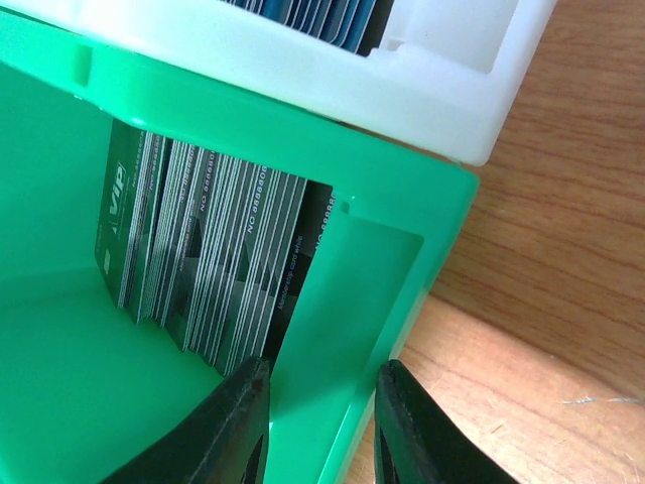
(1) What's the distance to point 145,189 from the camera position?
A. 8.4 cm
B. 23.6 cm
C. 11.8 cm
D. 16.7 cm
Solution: D
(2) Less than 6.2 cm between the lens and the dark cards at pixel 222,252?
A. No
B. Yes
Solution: A
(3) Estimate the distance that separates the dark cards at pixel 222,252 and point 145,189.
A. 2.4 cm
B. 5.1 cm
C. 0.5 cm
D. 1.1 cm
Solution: B
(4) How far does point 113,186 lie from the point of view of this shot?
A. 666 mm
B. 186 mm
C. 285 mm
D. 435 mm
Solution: B
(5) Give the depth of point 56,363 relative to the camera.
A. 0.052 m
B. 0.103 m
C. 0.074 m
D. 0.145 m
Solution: D
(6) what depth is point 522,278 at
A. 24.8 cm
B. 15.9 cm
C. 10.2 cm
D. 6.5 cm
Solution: C
